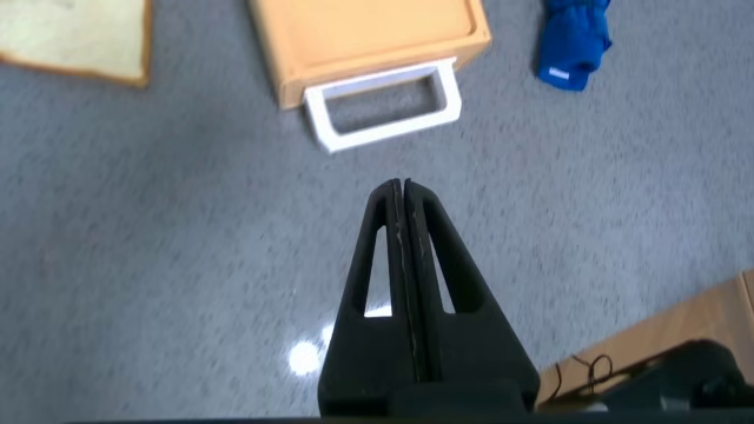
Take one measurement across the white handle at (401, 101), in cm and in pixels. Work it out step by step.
Physical size ≈ 14.7 cm
Edges: (311, 122), (458, 89)
Apparent size = √((458 - 311)² + (122 - 89)²) = 151 px
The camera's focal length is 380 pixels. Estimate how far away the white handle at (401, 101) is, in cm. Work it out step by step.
Depth = focal length × physical size / apparent size = 380 × 14.7 / 151 = 37.0 cm
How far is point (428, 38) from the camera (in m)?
0.334
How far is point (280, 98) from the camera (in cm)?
33.6
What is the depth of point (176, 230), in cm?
34.5
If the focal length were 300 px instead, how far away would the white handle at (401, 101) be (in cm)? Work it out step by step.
Depth = focal length × physical size / apparent size = 300 × 14.7 / 151 = 29.2 cm
